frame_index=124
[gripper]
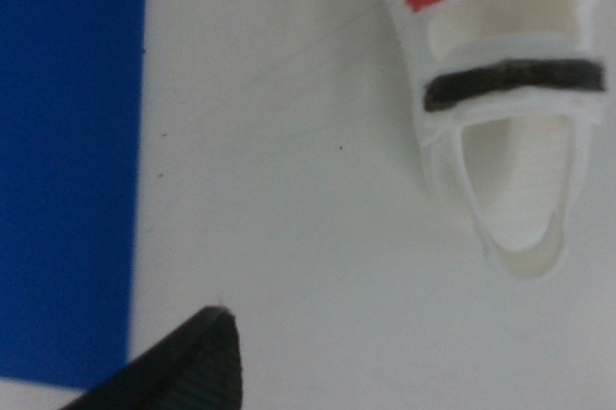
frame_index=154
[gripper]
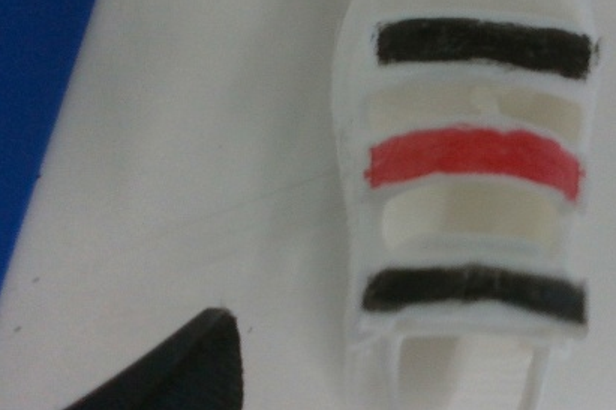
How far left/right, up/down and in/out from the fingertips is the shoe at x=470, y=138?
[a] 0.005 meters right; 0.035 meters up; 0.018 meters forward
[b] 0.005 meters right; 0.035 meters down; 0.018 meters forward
a
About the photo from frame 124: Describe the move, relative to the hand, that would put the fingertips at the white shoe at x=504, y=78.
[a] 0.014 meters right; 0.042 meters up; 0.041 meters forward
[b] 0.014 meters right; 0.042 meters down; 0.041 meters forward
a
